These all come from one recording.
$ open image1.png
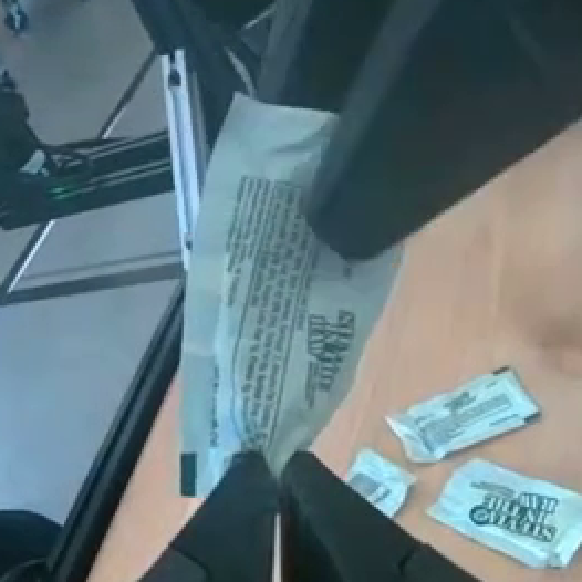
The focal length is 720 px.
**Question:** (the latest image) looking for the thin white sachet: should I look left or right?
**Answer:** right

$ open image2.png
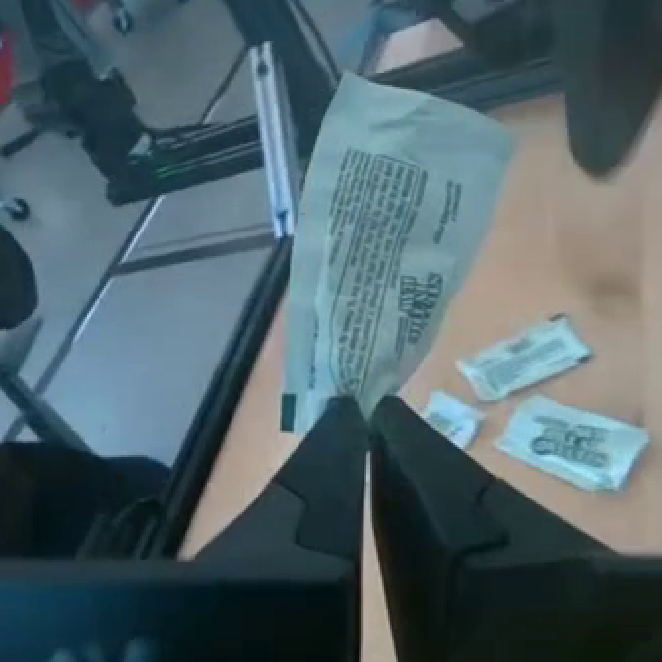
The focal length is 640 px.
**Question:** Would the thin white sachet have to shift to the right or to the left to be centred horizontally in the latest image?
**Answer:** left

